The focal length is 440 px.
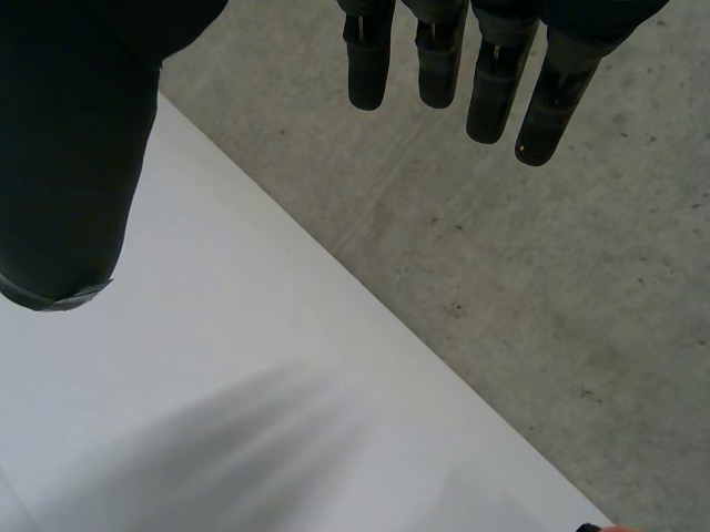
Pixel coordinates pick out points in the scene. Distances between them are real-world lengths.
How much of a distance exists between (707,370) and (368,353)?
1.358 ft

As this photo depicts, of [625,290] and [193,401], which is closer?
[193,401]

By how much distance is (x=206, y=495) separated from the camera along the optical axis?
242mm

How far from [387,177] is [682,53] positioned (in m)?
0.400

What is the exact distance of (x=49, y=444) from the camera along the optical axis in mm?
211

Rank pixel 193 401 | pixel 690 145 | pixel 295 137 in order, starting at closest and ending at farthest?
pixel 193 401 < pixel 690 145 < pixel 295 137

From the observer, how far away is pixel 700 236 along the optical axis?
0.525 meters

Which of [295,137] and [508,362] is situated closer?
[508,362]

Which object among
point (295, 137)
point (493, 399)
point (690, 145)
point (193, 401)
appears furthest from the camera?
point (295, 137)

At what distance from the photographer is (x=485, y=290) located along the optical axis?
2.074 ft

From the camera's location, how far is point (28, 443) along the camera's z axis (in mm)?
206

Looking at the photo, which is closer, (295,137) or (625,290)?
(625,290)

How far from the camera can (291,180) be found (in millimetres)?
759

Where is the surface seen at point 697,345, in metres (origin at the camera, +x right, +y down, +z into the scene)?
(0.424, 0.102, 0.531)

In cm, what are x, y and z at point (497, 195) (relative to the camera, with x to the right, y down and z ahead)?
(20.8, -9.5, 62.0)

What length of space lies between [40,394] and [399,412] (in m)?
0.316

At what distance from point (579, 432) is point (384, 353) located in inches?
11.67

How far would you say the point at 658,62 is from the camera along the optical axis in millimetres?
536

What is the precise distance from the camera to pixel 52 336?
0.260m

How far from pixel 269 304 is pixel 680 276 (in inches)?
19.68

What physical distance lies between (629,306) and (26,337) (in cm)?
62.7

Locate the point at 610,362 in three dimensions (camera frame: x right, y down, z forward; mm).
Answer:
(341, 132, 570)

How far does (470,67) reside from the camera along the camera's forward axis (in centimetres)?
62.6
